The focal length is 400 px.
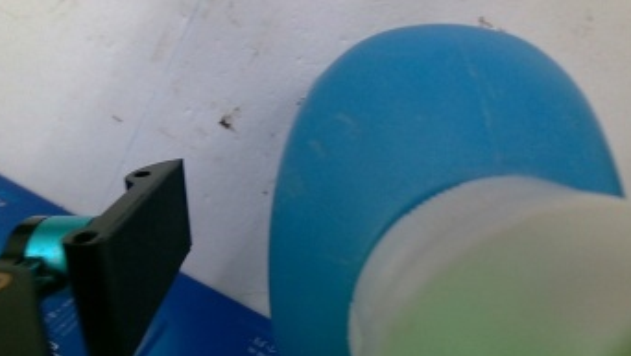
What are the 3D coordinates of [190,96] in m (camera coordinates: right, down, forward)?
(-0.067, -0.043, 0.212)

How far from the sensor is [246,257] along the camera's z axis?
0.745 ft

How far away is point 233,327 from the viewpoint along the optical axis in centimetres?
20.5

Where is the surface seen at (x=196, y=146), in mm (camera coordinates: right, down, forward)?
(-65, -17, 216)

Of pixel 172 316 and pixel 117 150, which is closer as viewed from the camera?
pixel 172 316

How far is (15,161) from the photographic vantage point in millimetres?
214

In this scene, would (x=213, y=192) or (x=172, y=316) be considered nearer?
(x=172, y=316)

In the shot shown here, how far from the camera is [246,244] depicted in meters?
0.226

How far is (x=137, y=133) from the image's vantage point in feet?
0.702

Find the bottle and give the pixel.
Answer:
(434, 154)

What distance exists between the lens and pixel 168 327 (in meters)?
0.177

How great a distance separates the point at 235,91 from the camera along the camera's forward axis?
213 mm

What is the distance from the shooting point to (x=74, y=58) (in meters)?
0.207

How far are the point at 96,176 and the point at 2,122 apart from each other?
0.057 meters

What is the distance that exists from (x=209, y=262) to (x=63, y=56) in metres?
0.135

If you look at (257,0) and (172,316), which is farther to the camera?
(257,0)

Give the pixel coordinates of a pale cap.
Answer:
[545,292]

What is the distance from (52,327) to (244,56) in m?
0.147
